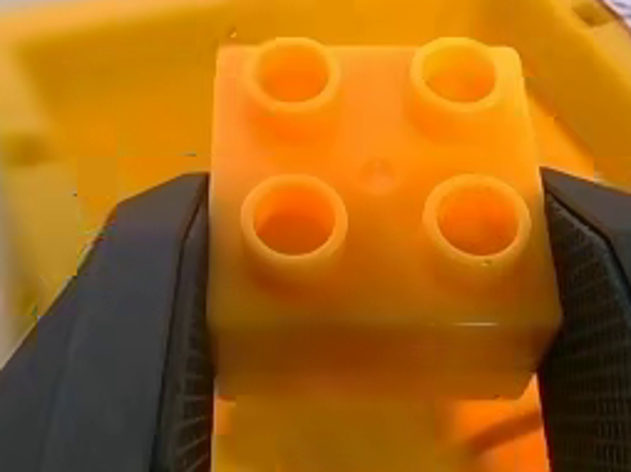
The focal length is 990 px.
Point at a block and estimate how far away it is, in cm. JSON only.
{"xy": [378, 234], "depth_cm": 9.1}
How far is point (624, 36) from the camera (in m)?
0.18
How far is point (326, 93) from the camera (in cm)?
9.6
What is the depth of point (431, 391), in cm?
9.4
